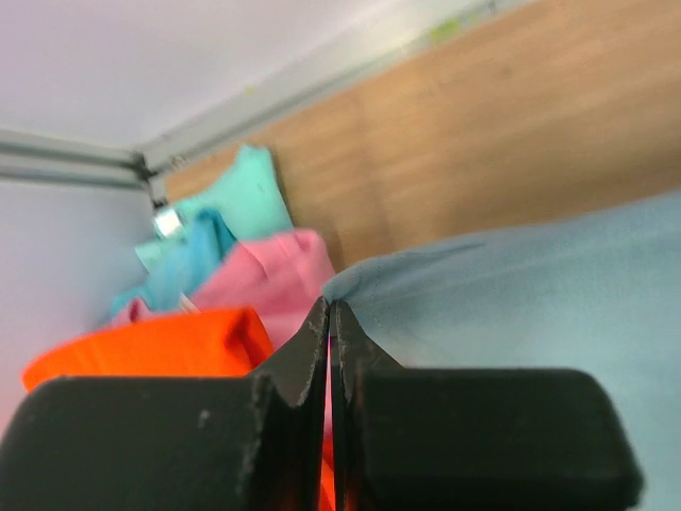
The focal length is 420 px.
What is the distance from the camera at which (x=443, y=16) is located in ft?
0.742

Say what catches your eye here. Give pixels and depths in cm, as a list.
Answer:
- orange shirt (150,341): 20.7 cm

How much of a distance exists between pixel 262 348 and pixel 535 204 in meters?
0.150

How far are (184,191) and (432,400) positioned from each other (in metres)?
0.340

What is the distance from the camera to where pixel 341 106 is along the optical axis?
0.855ft

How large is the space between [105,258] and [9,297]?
81 mm

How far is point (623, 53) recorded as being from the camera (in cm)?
18.7

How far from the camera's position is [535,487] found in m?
0.029

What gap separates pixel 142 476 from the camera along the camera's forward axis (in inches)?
1.13

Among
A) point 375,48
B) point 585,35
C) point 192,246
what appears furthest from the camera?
point 192,246

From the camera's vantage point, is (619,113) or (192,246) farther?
(192,246)

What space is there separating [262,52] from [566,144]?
0.188 metres

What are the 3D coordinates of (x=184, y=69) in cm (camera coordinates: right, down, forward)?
(-10.1, -12.1, 26.6)

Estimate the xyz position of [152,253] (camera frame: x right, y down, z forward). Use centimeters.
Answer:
(-16.9, -0.4, 37.3)

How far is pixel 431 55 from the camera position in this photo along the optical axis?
230 mm

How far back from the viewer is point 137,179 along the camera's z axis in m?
0.394

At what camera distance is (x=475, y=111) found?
0.221m

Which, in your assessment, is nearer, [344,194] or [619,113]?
[619,113]
